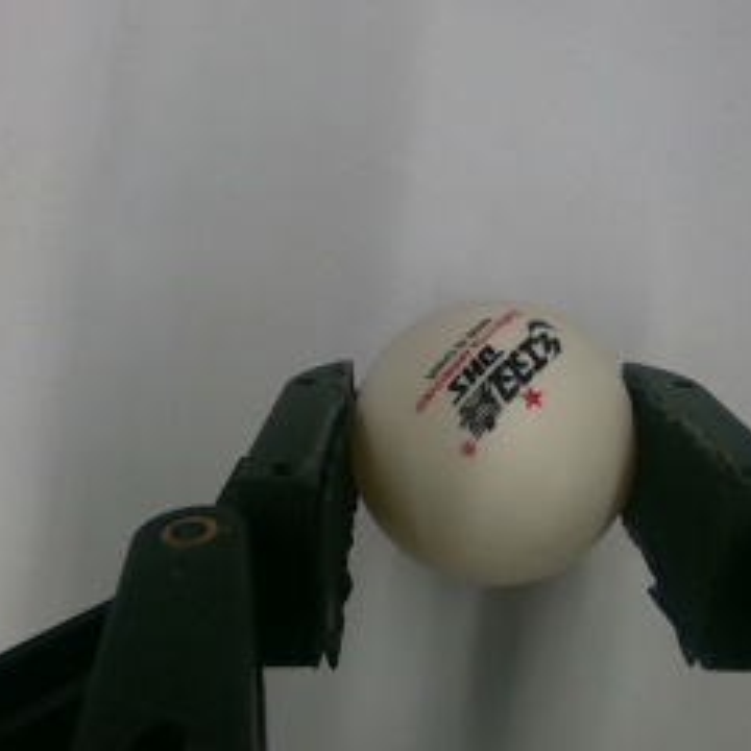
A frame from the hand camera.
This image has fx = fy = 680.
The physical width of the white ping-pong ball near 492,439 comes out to 3.3cm.
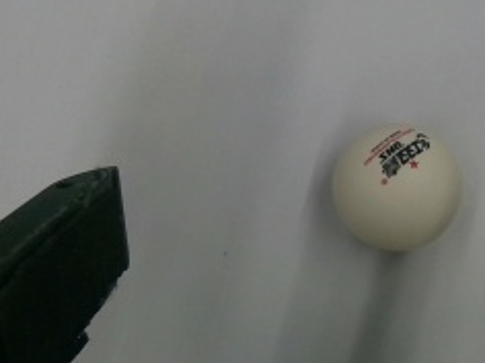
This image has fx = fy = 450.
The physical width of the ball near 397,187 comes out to 3.8cm.
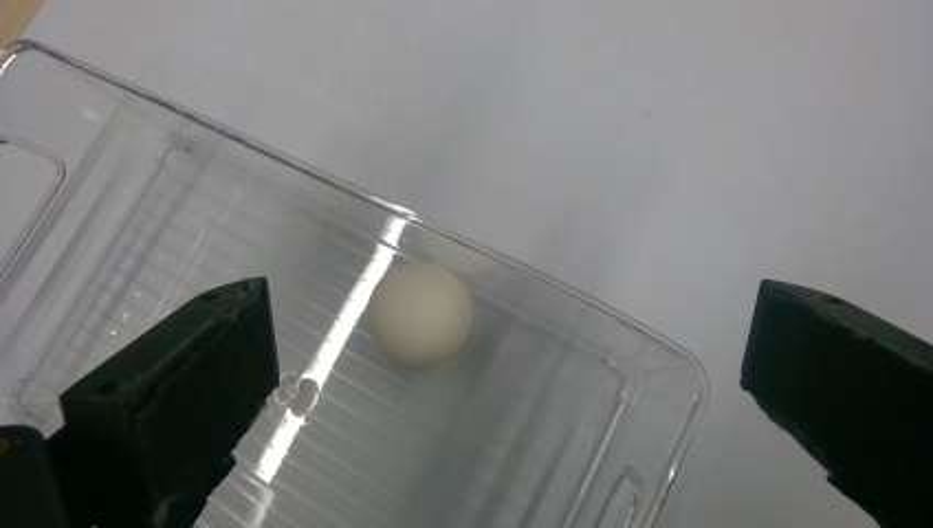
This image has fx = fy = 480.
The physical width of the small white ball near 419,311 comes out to 4.0cm.
